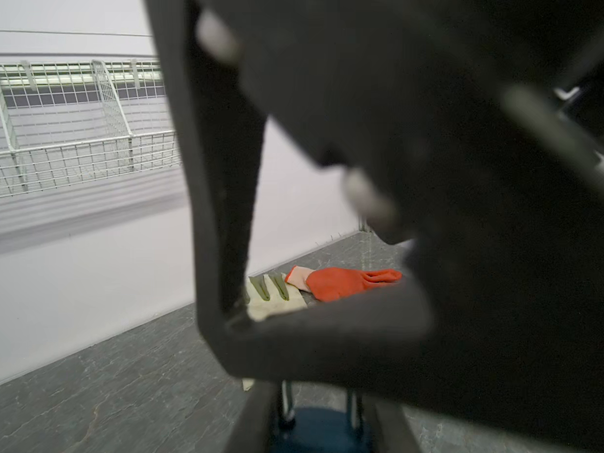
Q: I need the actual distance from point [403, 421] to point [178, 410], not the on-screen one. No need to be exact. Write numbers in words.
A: Forty-three centimetres
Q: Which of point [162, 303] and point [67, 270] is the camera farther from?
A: Point [162, 303]
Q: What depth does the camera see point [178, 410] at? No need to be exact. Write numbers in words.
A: Forty-two centimetres
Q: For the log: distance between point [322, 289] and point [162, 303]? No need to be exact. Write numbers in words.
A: Thirty centimetres
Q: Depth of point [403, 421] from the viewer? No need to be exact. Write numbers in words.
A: Seven centimetres
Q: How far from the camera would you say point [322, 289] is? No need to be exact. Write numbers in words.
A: Sixty centimetres
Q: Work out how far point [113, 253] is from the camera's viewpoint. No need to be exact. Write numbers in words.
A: Fifty-seven centimetres
